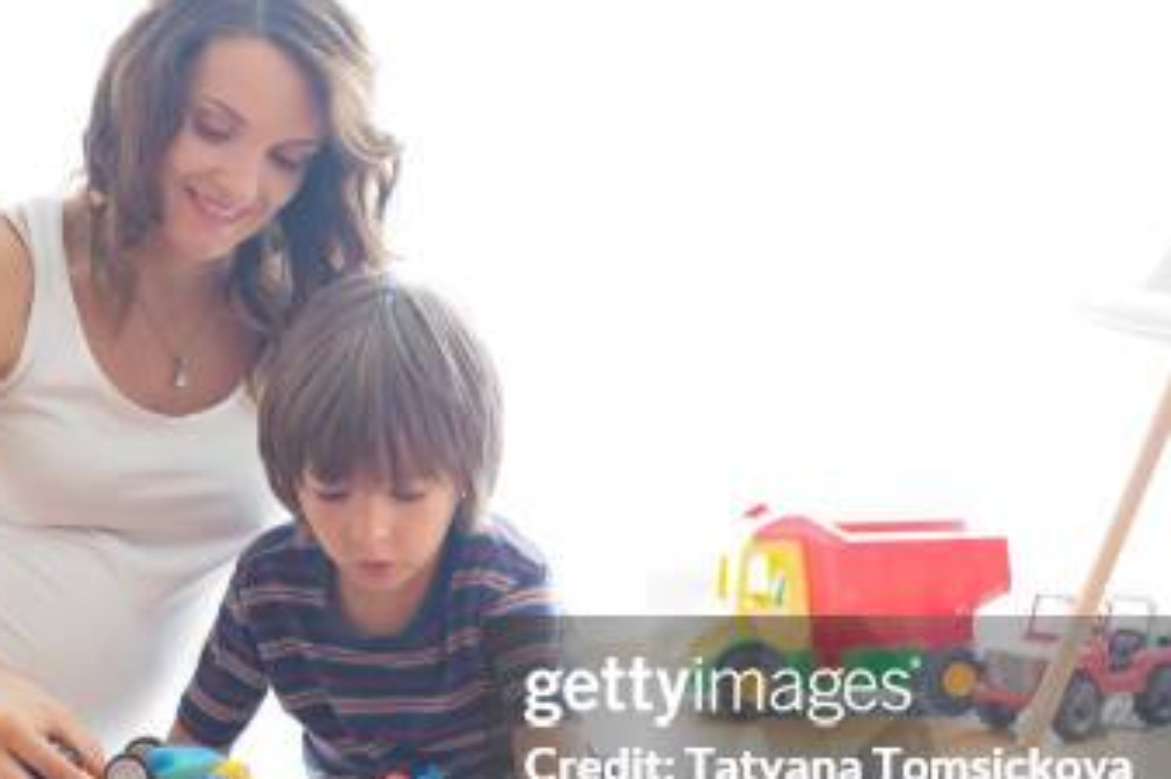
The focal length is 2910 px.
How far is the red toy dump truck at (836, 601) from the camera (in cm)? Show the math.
Opposite edges: (717, 585), (1011, 585)
Actual size ≈ 31.8 cm
Size in pixels = 1011 - 717 = 294 px
Distance = focal length × actual size / size in pixels = 2910 × 31.8 / 294 = 314.8 cm
